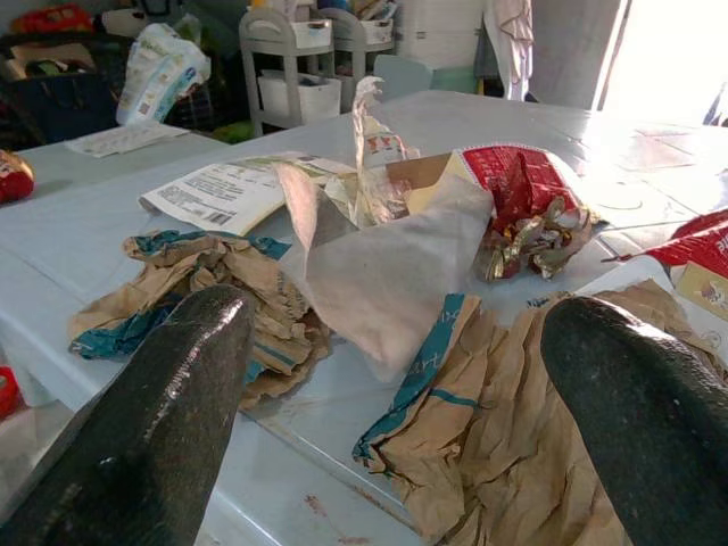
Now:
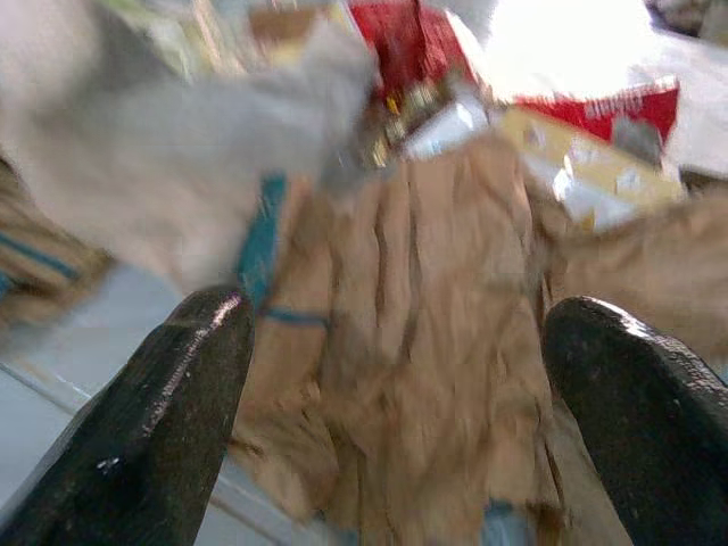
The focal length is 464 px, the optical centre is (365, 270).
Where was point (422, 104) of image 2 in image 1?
[533, 233]
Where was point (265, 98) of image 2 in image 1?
[414, 236]
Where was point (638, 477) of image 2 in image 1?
on the gripper
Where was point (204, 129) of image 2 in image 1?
[375, 261]
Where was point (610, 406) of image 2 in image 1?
on the gripper
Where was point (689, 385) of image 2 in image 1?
on the gripper
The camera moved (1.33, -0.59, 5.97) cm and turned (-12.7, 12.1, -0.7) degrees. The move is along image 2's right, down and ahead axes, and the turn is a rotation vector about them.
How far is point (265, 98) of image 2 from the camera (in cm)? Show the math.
In image 1: (414, 236)
Lens distortion: small
Without the rotation = (414, 236) rotated by (12.7, -12.1, 0.7) degrees = (316, 129)
Disparity in x = 316 - 265 = 51 px
Pixels from centre = 316 - 365 = -49 px
Depth = (focal length × move right - pixels from centre × move ahead) / disparity = (464 × 1.33 - (-49) × 5.97) / 51 = (617.12 - (-292.53)) / 51 = 909.65 / 51 = 17.8 cm
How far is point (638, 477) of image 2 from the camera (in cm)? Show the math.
In image 1: it moves with the camera, so can't triangulate
Depth by eye ≈ 7.1 cm
